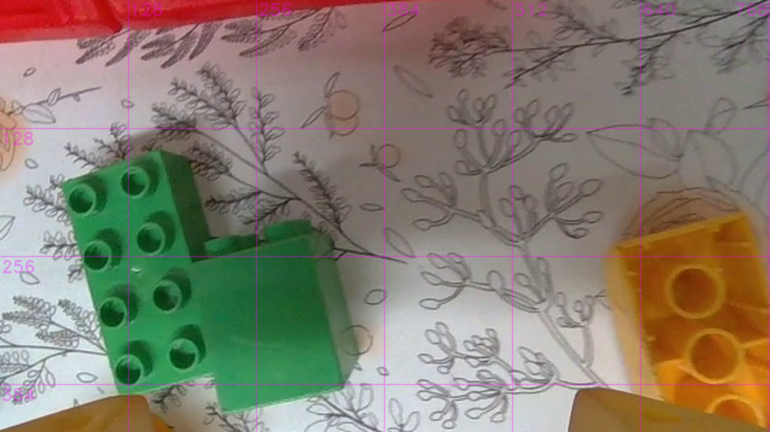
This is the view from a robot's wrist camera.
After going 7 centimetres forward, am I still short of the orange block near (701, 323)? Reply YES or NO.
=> NO.
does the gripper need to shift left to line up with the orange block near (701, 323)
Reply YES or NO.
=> NO.
